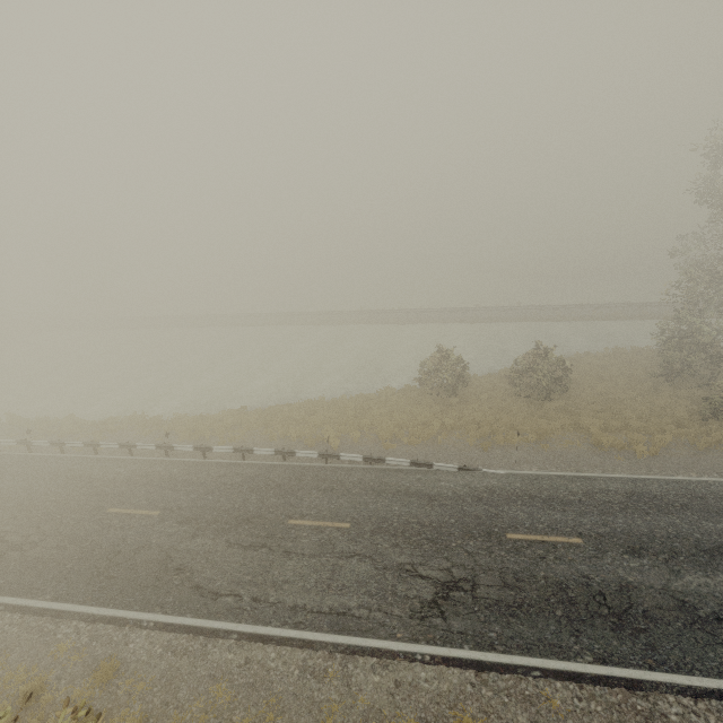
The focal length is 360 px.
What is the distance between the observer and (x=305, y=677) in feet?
28.0

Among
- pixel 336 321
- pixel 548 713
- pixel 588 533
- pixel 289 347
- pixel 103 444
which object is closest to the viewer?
pixel 548 713

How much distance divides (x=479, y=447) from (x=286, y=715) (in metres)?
12.2

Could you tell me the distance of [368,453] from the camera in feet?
56.3

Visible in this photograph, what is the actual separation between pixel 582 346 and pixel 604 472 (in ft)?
63.7

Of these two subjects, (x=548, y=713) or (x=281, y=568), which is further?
(x=281, y=568)

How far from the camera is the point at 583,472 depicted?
48.6 ft

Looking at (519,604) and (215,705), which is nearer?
(215,705)

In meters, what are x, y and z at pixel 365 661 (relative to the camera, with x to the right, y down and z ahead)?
(0.10, 7.25, 8.73)

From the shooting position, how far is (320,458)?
1706cm

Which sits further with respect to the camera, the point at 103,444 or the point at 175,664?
the point at 103,444

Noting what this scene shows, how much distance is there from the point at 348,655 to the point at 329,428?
1053 cm

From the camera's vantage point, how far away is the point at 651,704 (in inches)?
300

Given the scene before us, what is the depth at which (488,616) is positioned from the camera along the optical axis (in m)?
9.38

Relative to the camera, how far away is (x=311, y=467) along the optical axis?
1612 cm

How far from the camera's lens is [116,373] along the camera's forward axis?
3322 centimetres

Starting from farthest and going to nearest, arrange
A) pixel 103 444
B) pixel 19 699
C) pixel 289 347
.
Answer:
pixel 289 347 > pixel 103 444 > pixel 19 699
